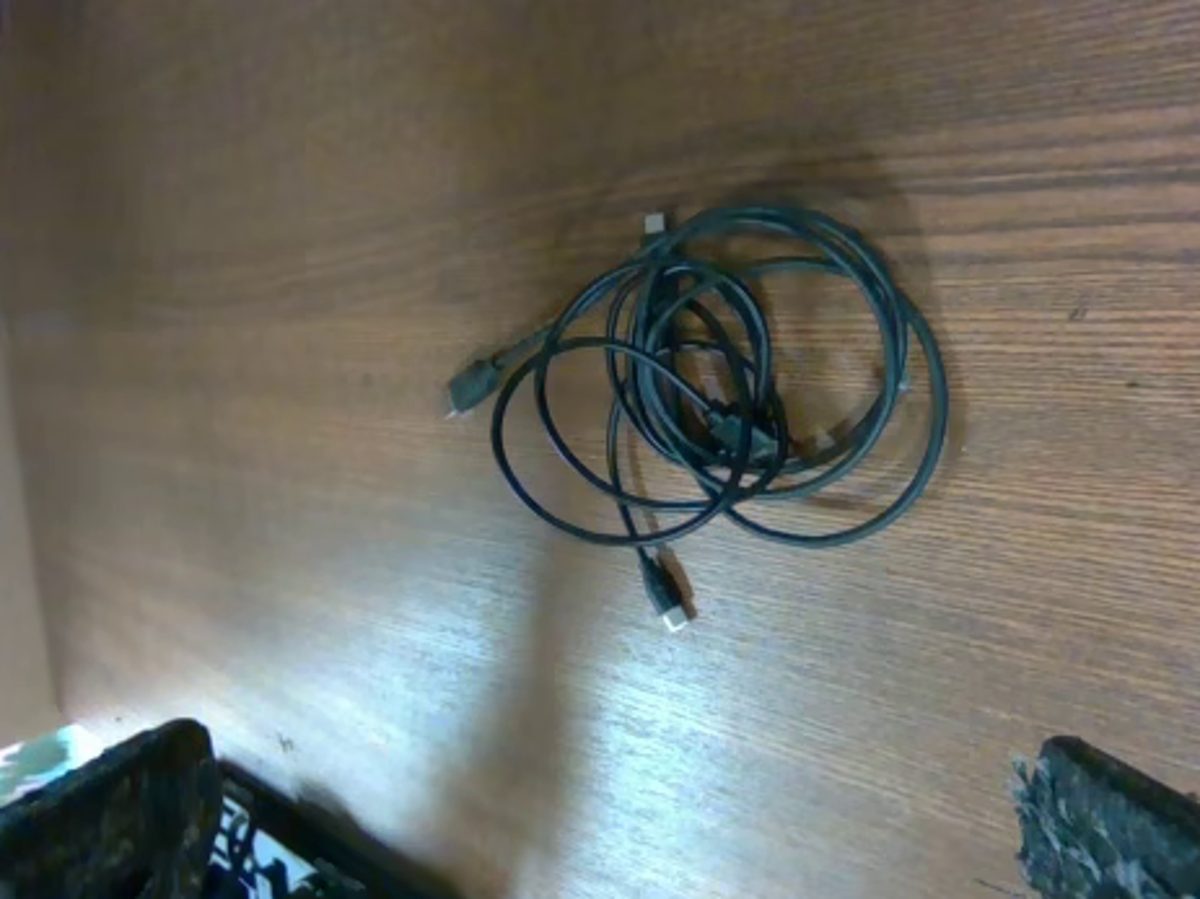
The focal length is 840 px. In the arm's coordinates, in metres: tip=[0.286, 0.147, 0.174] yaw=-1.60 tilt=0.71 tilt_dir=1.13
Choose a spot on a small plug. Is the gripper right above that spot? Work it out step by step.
Small plug: pixel (664, 586)
Going straight down, the gripper lands at: (1035, 509)
Offset right in the image ≈ -0.127 m
Offset up in the image ≈ -0.047 m
Image right, in the arm's axes = (cos(yaw), sin(yaw)) = (cos(-1.60), sin(-1.60)) = (-0.029, -1.000)
Image up, in the arm's axes = (-sin(yaw), cos(yaw)) = (1.000, -0.029)
Move = offset right × image right + offset up × image up = -0.127 × (-0.029, -1.000) + (-0.047) × (1.000, -0.029) = (-0.043, 0.128) m
Target = tip + move = (0.286, 0.147) + (-0.043, 0.128) = (0.243, 0.275) m
Length of the move = √((-0.043)² + 0.128²) = 0.135 m
Lined up (within 0.02 m)? 0.135 ≥ 0.02, so no
